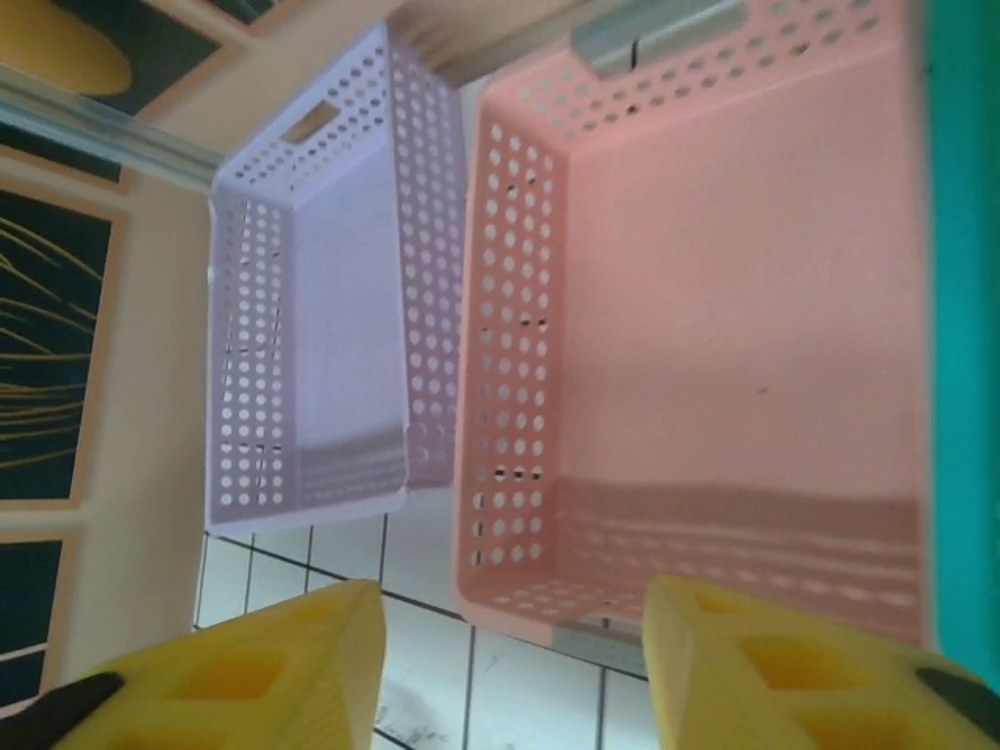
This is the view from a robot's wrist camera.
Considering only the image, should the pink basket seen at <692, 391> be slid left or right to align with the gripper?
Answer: left
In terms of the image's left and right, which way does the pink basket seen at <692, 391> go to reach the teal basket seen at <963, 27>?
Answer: right
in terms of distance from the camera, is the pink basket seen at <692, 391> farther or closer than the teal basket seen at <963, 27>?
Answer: farther
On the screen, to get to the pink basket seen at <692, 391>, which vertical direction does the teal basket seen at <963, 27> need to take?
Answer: down
